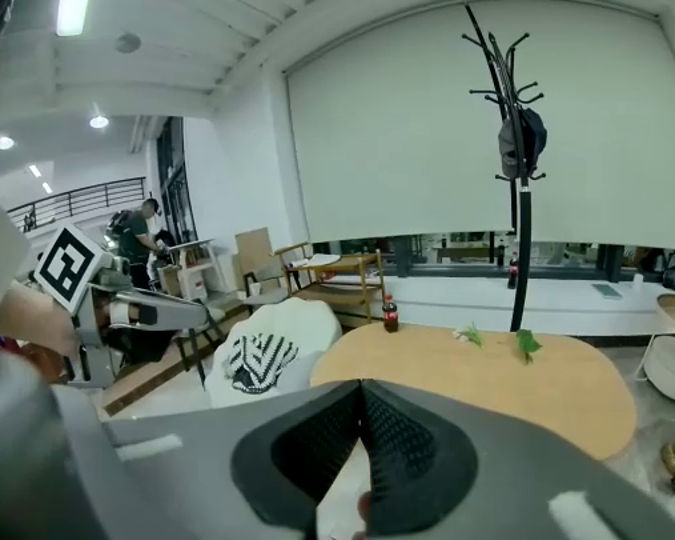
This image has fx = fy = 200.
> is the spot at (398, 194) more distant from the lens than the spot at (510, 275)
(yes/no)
yes
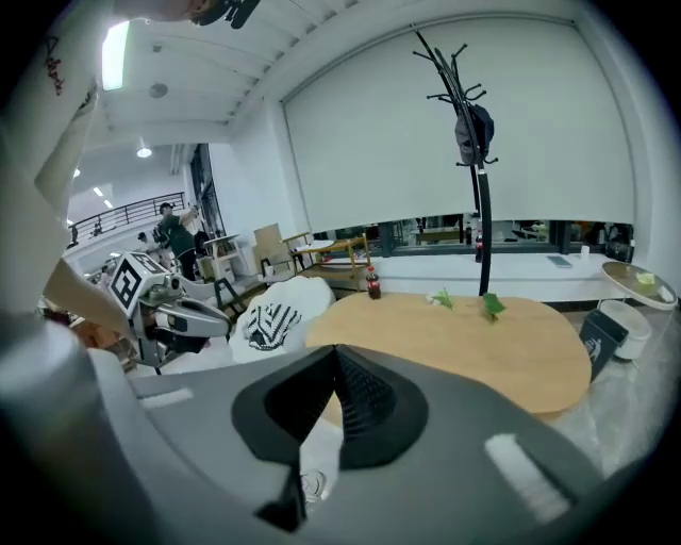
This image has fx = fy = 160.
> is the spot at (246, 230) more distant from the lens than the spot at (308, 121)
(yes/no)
yes
